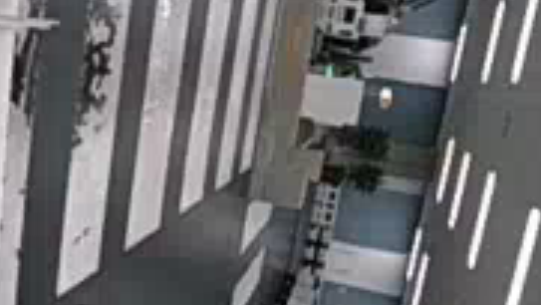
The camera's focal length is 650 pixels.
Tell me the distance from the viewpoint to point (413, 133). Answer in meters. 13.190m
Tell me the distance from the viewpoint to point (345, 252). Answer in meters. 13.493m
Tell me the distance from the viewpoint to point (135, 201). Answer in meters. 3.250m
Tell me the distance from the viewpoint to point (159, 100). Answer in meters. 3.356m
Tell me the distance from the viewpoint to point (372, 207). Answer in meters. 13.394m
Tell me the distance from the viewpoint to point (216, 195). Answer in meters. 5.200m
